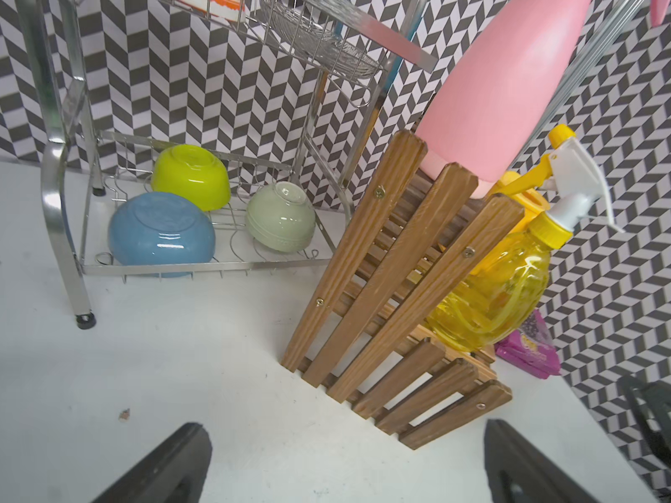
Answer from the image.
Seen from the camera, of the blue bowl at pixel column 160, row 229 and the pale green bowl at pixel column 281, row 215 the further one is the pale green bowl.
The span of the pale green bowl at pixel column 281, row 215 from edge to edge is 104 mm.
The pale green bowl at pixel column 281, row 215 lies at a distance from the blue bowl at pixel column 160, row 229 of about 157 mm.
